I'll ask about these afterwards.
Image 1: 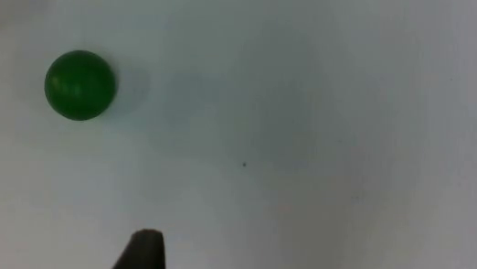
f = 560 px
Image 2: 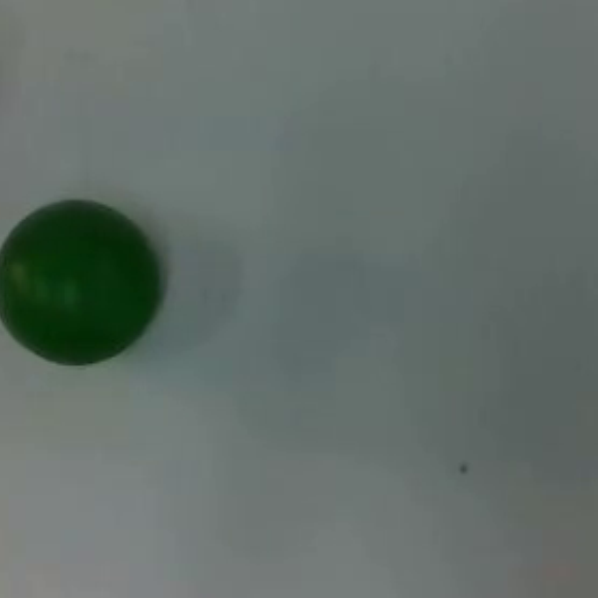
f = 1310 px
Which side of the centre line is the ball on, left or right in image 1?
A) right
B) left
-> B
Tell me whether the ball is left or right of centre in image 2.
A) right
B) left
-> B
